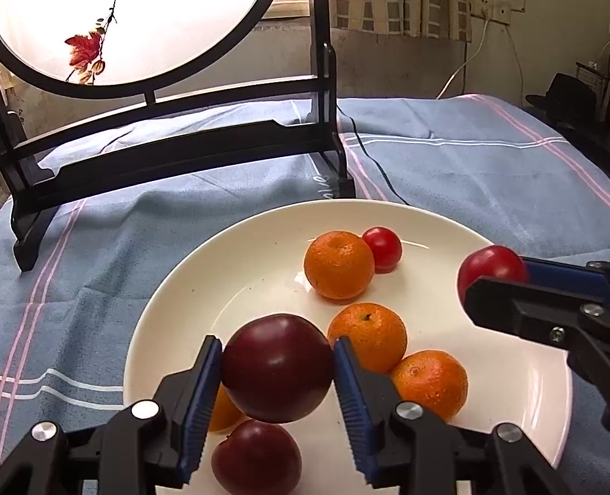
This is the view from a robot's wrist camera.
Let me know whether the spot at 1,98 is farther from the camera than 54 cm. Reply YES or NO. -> NO
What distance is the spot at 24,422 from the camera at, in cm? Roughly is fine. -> 15 cm or so.
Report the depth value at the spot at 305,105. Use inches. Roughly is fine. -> Somewhere near 20 in.
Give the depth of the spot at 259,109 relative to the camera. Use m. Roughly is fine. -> 0.50 m or so.
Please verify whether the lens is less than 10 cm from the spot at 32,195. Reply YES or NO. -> NO
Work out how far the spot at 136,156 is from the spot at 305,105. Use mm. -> About 298 mm.
